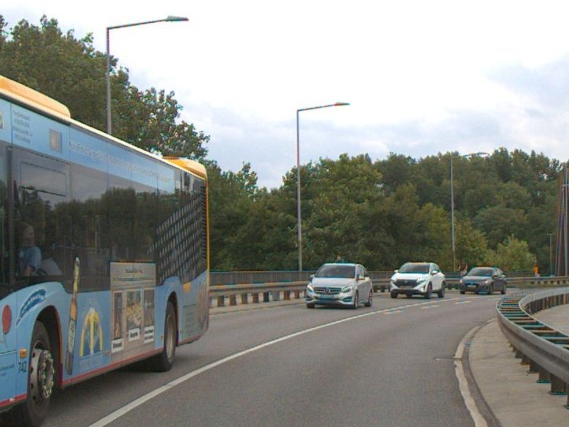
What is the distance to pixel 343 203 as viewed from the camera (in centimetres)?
7983

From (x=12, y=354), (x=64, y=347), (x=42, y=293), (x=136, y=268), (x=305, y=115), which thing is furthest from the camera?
(x=305, y=115)

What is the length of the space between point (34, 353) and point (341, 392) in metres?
4.82

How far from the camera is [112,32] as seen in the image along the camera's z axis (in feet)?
124

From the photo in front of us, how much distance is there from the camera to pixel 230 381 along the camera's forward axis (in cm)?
1544

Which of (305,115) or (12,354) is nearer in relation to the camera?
(12,354)

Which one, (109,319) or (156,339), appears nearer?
(109,319)

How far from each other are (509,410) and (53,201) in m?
7.36

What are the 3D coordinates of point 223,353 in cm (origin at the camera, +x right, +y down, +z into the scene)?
(-105, 229, 2037)

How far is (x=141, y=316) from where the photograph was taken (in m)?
14.7

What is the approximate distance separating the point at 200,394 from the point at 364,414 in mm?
2215

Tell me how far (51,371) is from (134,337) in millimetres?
3192

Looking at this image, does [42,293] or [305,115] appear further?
[305,115]

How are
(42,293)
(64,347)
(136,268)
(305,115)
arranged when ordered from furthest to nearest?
(305,115), (136,268), (64,347), (42,293)

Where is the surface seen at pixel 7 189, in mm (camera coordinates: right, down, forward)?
(-2174, -173, 9390)

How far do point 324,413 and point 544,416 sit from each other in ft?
7.44

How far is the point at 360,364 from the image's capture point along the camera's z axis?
18794 mm

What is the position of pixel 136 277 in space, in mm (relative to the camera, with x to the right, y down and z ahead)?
(-1797, 741, 14448)

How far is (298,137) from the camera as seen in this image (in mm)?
57893

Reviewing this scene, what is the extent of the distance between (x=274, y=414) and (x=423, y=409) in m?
1.82

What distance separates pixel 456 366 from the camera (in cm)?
1840

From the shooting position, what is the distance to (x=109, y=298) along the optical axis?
43.3 feet

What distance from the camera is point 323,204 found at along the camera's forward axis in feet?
261
